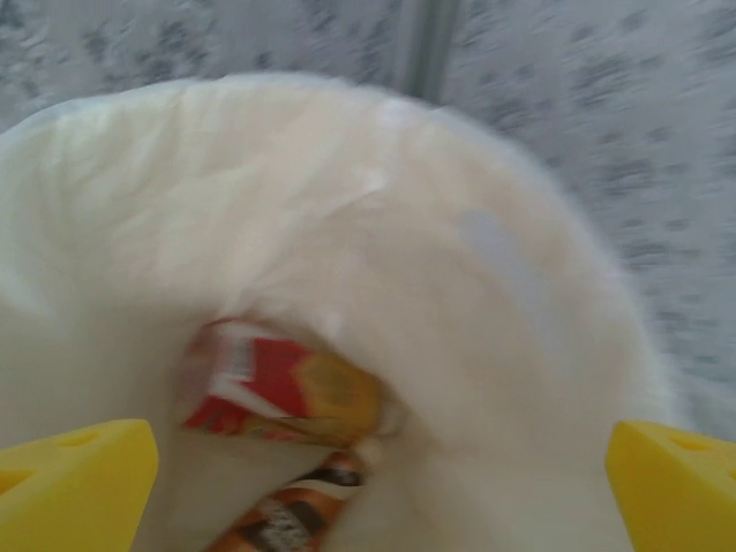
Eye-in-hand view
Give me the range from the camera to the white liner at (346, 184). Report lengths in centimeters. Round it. Roughly 23 centimeters
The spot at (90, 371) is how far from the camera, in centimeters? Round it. Roughly 24 centimeters
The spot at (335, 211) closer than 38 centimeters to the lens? Yes
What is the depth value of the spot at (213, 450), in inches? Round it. Roughly 15 inches
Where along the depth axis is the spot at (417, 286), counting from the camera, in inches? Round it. Roughly 10 inches
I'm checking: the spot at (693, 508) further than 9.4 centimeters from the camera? No
